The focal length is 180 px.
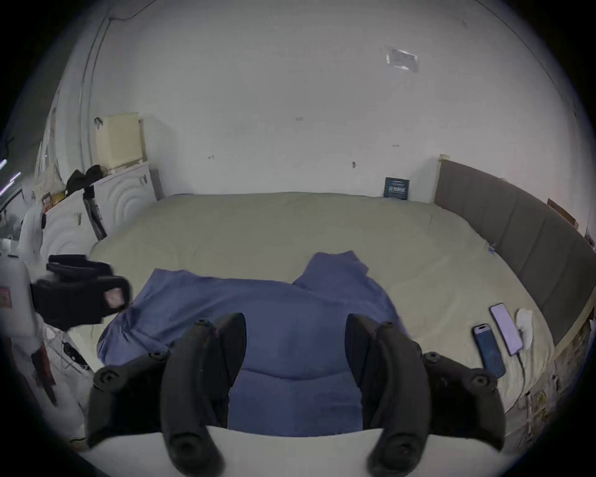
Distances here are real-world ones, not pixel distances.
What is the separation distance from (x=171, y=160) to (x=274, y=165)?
0.916 m

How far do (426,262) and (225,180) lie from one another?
1268mm

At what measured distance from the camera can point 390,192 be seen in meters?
1.054

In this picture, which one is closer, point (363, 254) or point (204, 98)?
point (363, 254)

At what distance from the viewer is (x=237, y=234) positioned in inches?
23.75

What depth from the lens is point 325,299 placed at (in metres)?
0.353

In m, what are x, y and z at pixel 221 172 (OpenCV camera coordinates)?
(-0.552, -0.479, 1.139)

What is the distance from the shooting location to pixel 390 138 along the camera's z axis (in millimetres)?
881

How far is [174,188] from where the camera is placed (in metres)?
1.247

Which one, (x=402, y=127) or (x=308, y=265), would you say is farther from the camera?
(x=402, y=127)

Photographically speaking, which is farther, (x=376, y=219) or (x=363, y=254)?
(x=376, y=219)

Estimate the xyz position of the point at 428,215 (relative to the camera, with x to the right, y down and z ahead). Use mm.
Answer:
(662, -121, 730)

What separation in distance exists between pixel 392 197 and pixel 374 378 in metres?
1.157

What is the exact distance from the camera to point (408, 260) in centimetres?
45.6

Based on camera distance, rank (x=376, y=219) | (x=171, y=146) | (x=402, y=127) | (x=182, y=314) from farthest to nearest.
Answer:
(x=171, y=146)
(x=402, y=127)
(x=376, y=219)
(x=182, y=314)

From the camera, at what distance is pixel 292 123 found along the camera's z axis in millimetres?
930

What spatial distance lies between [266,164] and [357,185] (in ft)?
1.995

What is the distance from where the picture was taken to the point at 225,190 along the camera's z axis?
1.203 metres

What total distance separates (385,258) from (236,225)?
1.800ft

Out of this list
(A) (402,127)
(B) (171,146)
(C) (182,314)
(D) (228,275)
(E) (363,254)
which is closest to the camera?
(C) (182,314)

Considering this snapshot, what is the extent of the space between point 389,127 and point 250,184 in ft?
3.273

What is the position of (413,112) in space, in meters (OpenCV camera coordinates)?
(0.719, -0.788, 0.760)

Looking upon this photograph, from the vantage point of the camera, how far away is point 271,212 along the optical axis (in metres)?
0.783
